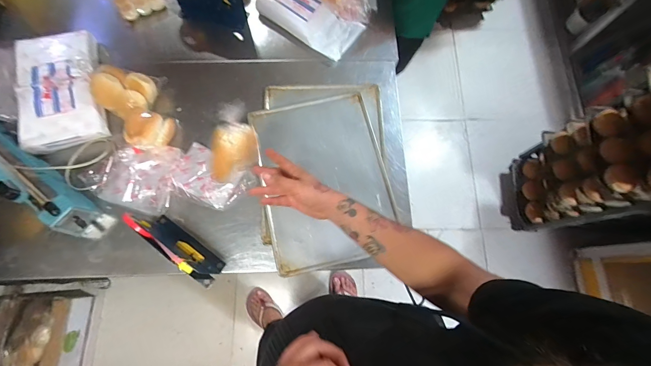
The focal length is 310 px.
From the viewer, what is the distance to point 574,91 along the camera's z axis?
149.3 cm

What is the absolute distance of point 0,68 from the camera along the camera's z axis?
2.688ft

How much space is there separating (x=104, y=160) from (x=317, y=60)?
0.628m

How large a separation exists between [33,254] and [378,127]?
0.936 m

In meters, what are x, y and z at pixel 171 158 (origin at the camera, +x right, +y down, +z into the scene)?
(-0.403, -0.064, 0.806)

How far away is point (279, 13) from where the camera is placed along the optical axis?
907 mm

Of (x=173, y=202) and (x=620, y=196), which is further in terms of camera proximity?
(x=620, y=196)

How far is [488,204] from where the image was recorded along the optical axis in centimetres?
146.0

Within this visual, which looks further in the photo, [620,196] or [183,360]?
[183,360]

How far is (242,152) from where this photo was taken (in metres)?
0.605

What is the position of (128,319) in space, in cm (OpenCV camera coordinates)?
(-85.4, 58.8, 132.8)

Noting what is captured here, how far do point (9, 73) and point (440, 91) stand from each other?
1.762 metres

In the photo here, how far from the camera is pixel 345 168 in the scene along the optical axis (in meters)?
0.811

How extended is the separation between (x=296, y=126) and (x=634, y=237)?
150.9 cm

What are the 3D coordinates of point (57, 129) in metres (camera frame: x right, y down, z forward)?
(-0.679, -0.135, 0.779)

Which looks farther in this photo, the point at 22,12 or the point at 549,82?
the point at 549,82

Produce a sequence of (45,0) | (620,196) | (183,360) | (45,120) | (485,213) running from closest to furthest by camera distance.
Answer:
(45,120) < (620,196) < (45,0) < (183,360) < (485,213)

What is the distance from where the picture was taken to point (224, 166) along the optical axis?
1.968ft

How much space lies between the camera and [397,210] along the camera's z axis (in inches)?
31.05

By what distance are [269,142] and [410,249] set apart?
49.2cm

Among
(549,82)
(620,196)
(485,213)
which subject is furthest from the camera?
(549,82)

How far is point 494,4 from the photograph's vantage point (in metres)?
1.568

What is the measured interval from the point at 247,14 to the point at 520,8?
1.308 meters
